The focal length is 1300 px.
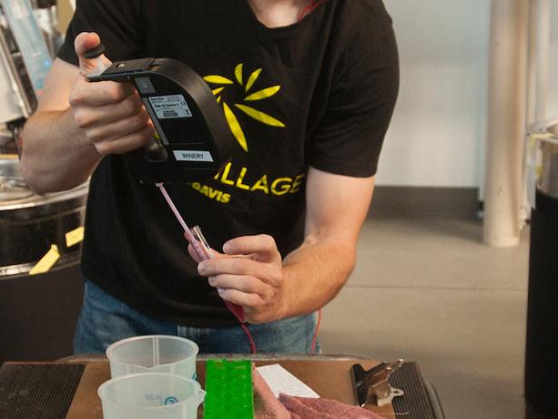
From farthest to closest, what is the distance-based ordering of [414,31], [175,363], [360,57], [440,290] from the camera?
[414,31], [440,290], [360,57], [175,363]

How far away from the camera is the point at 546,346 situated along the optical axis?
117 inches

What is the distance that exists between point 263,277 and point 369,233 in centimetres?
385

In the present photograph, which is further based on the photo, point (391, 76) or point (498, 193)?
point (498, 193)

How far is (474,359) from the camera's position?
12.2ft

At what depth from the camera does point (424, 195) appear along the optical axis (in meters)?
5.50

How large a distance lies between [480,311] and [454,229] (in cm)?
114

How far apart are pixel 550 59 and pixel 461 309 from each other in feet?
4.84

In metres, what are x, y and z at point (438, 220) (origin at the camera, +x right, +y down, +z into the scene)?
(0.66, 0.05, 5.45)

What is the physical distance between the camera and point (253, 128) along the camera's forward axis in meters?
1.61

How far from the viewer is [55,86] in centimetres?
159

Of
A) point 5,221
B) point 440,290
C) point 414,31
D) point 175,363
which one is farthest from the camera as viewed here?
point 414,31

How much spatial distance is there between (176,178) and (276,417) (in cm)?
28

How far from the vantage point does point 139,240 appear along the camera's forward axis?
168 centimetres

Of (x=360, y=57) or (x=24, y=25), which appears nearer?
(x=360, y=57)

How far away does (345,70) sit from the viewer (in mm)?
1631

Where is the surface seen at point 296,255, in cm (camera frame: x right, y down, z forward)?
(2, 6, 164)

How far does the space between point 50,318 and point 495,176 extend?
2.75 meters

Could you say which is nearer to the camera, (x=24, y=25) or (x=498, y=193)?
(x=24, y=25)

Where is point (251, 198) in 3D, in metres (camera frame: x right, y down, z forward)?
(-0.03, -0.01, 1.65)

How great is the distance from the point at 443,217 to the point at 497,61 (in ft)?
3.00

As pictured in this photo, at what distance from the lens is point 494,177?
16.2 ft

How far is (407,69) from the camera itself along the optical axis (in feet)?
17.3
